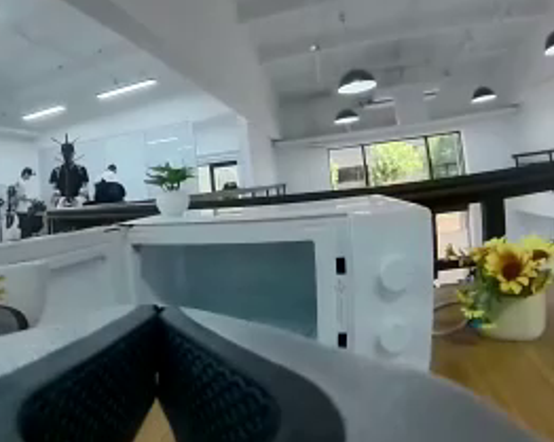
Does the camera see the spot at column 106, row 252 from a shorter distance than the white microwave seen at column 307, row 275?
yes
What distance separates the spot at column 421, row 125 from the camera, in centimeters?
608.7 centimeters
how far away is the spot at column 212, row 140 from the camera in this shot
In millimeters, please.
5311 millimeters
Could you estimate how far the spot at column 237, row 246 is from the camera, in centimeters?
69.9 centimeters
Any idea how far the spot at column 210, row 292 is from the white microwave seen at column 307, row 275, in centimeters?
21.7 centimeters
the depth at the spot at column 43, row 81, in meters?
4.075 meters
